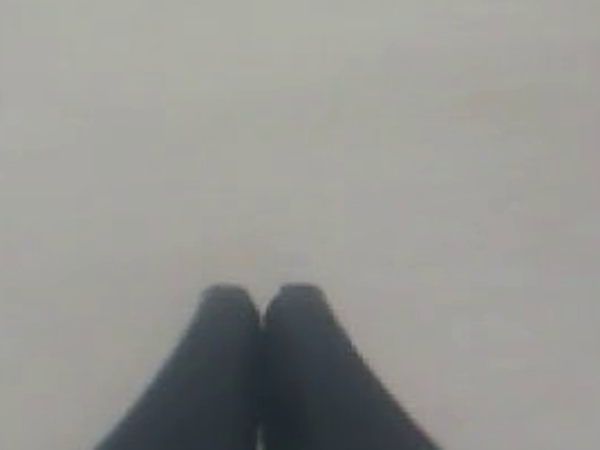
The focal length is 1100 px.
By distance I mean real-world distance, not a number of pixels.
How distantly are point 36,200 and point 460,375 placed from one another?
171mm

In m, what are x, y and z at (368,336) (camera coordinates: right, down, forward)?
(0.022, 0.036, 0.365)

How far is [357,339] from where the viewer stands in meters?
0.364

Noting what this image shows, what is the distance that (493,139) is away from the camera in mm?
446

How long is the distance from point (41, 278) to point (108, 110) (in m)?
0.101

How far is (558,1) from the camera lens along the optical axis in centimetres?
53.3

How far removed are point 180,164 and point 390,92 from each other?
100 mm

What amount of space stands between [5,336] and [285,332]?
276 millimetres

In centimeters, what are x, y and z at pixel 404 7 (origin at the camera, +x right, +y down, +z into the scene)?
(5.1, -10.5, 52.6)

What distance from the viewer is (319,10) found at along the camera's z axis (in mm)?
524

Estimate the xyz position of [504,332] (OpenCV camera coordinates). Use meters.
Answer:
(0.066, 0.034, 0.368)

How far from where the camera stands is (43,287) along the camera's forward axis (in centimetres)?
38.1

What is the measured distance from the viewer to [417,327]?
368 mm

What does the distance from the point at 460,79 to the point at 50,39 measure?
0.189 meters

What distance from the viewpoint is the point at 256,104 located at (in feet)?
1.522

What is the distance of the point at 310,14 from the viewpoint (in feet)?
1.714

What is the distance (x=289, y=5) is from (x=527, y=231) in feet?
0.610

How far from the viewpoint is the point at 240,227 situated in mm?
405
